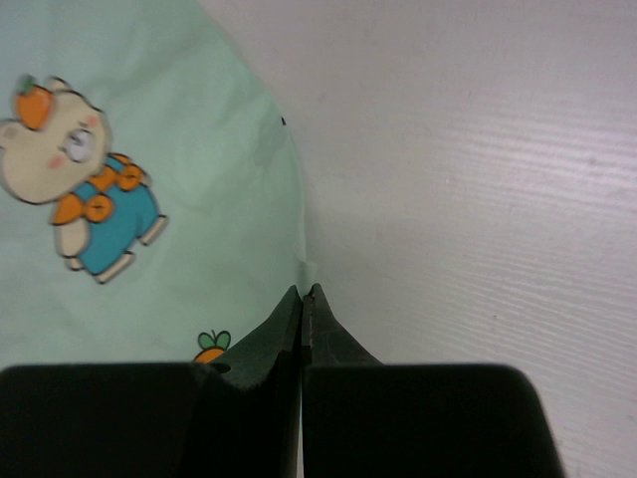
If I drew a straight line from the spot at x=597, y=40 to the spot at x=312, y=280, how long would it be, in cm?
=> roughly 14.7 cm
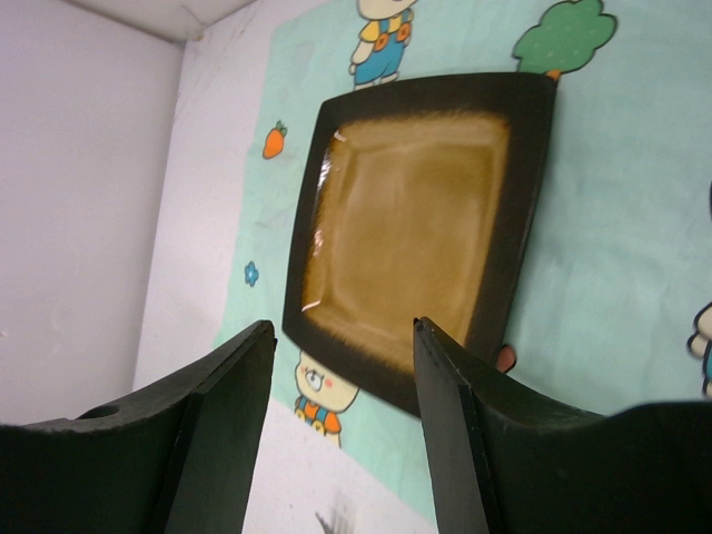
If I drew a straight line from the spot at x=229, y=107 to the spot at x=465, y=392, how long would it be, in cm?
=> roughly 52.7 cm
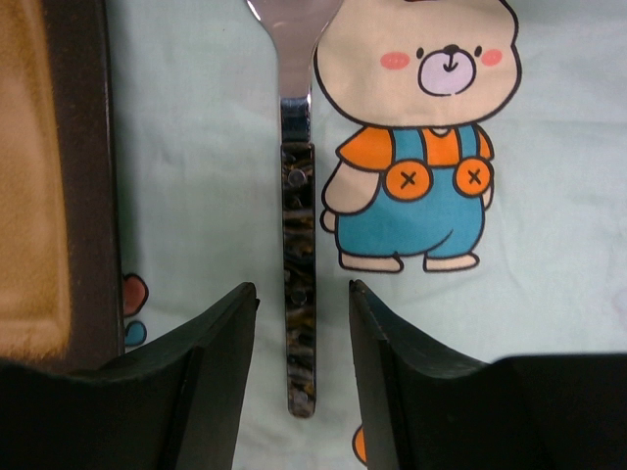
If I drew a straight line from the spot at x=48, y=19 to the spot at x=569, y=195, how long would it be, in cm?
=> roughly 19.1 cm
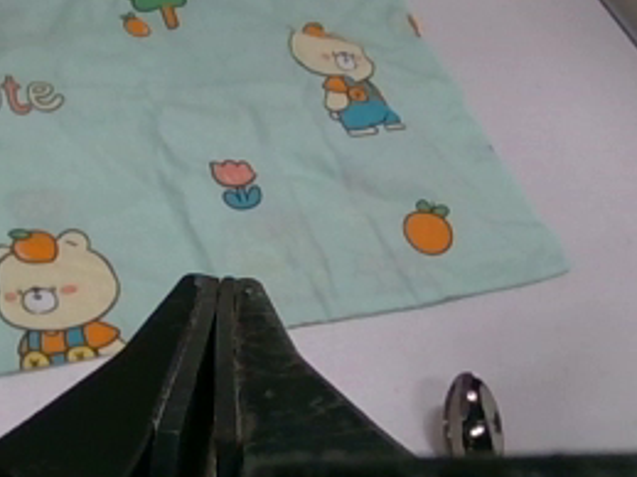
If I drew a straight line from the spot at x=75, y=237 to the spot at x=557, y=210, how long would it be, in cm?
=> roughly 36.9 cm
